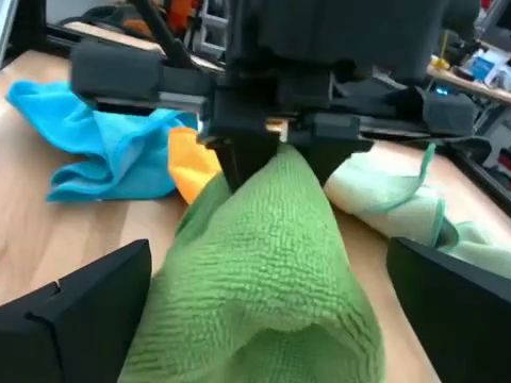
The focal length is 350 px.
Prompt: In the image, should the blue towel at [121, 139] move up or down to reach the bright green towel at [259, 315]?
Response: Down.

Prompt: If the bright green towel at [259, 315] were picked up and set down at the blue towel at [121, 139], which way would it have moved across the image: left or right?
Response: Left.

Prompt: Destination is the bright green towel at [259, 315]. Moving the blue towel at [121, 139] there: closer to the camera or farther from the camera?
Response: Closer.

